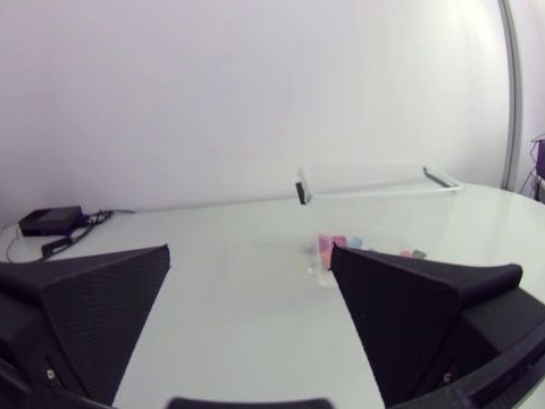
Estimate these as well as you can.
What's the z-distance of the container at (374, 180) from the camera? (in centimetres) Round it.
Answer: The container at (374, 180) sits about 51 centimetres away.
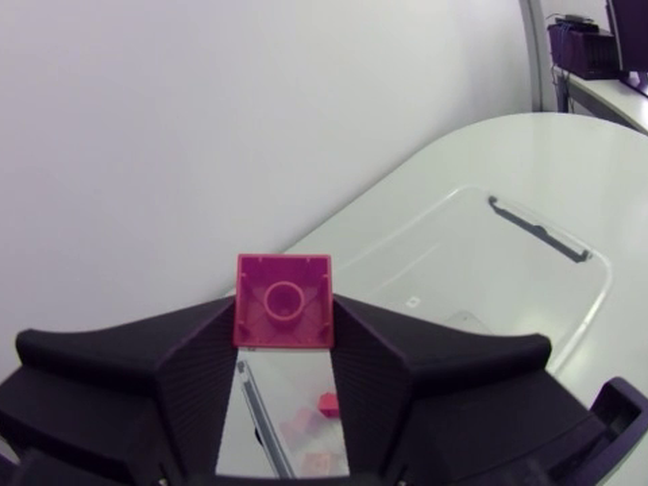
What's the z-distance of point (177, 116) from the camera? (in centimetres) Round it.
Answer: Point (177, 116) sits about 37 centimetres away.
